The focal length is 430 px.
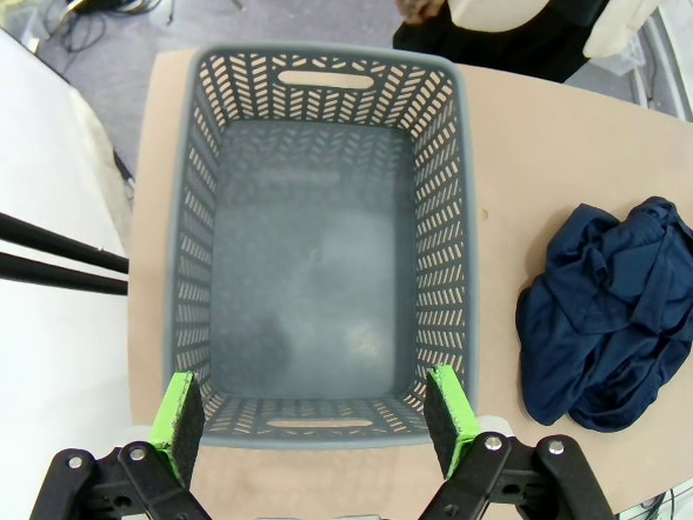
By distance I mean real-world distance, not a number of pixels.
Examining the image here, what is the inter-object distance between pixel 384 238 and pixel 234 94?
20.3cm

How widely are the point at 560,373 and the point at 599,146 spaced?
0.307m

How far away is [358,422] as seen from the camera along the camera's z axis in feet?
1.068

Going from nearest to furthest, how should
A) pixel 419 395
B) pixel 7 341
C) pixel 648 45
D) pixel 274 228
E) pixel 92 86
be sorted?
pixel 419 395
pixel 274 228
pixel 7 341
pixel 92 86
pixel 648 45

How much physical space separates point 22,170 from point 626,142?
1.151 metres

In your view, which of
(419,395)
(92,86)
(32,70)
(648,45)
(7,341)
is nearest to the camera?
(419,395)

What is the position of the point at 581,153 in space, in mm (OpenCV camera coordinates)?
(304, -137, 483)

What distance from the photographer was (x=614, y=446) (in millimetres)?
443

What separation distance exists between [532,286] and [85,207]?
3.668 ft

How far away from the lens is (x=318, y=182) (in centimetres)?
42.6

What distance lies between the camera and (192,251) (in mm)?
326

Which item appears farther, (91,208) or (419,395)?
(91,208)

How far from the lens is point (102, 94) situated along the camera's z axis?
4.228 ft

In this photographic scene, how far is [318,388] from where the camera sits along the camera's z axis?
402 millimetres

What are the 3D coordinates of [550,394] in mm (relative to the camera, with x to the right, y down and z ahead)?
(216, 142, 403)

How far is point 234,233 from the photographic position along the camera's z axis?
1.340ft

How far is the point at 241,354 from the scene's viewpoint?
39.5cm

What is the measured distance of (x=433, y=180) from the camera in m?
0.389

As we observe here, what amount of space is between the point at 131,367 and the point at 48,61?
158.9cm

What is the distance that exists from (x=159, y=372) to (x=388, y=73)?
13.95 inches

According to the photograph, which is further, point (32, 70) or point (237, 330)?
point (32, 70)

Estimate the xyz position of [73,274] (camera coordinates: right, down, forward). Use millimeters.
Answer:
(-300, 16, 404)

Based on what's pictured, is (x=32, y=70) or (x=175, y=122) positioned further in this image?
(x=32, y=70)
